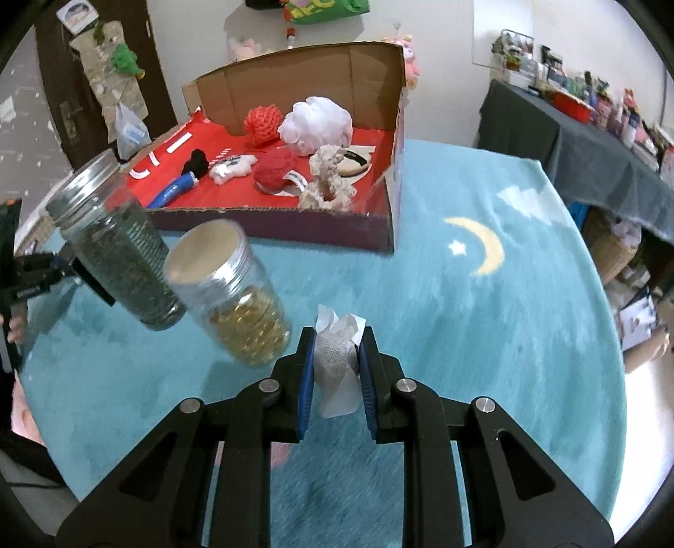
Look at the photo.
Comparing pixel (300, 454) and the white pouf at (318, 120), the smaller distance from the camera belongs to pixel (300, 454).
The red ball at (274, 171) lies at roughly 9 inches from the camera.
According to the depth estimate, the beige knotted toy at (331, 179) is 8 inches from the camera.
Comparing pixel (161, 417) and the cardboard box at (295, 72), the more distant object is the cardboard box at (295, 72).
